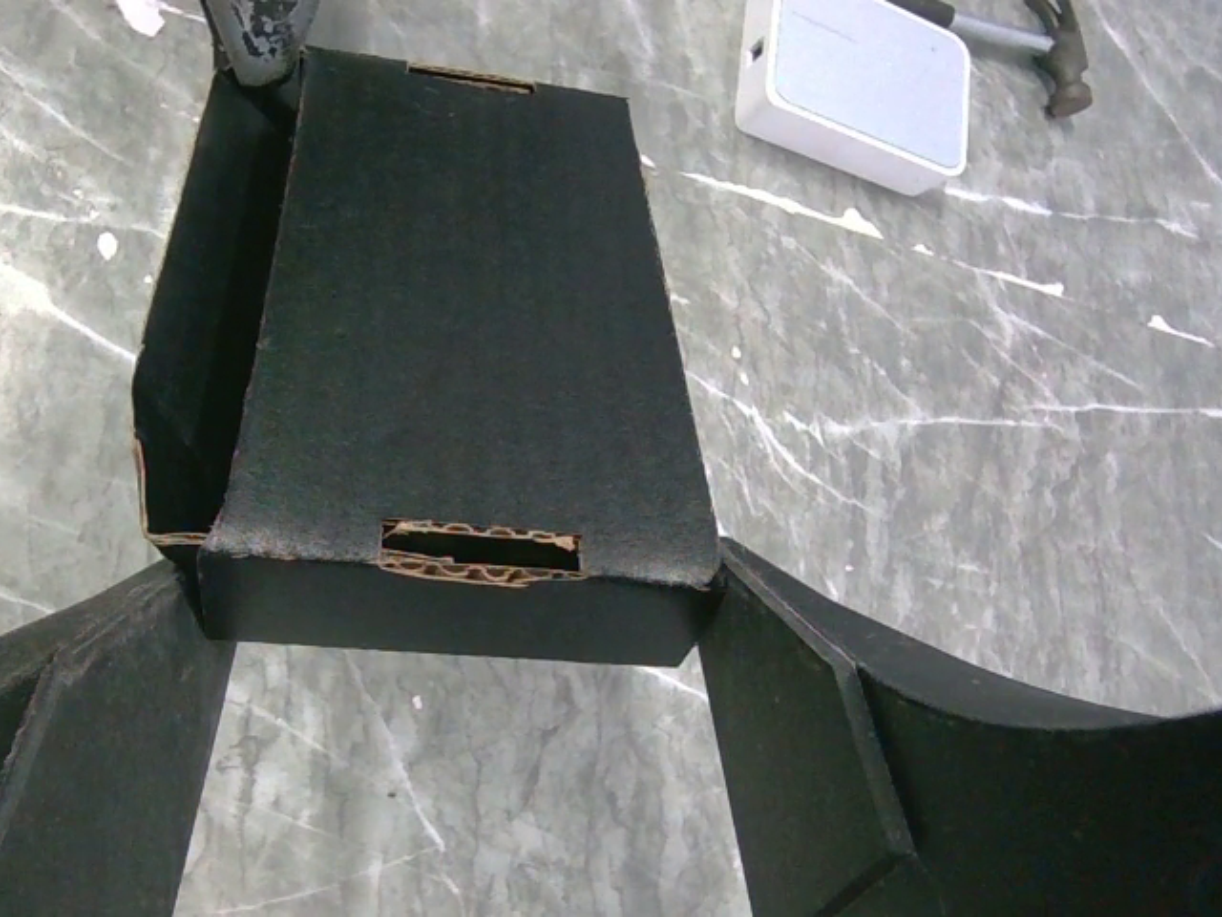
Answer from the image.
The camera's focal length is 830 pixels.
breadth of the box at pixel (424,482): 9.0 centimeters
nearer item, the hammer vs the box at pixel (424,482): the box
